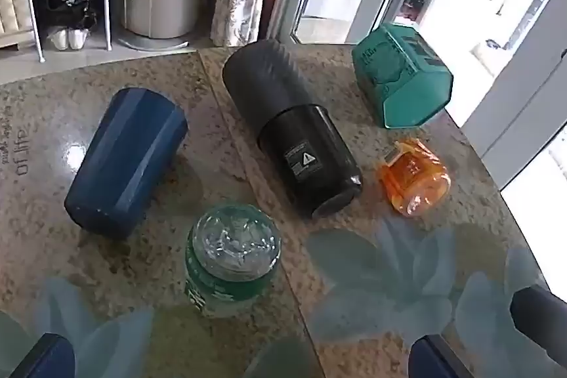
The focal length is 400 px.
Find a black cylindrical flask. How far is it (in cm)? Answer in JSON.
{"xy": [294, 132], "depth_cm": 33.6}
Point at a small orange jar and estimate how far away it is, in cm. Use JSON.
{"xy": [413, 174], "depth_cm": 35.0}
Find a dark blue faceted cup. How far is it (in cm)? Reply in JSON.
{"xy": [126, 162], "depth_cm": 30.2}
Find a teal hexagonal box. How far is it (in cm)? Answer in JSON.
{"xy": [399, 84], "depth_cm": 39.4}
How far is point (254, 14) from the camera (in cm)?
149.5
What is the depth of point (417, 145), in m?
0.377
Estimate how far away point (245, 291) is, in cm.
25.9
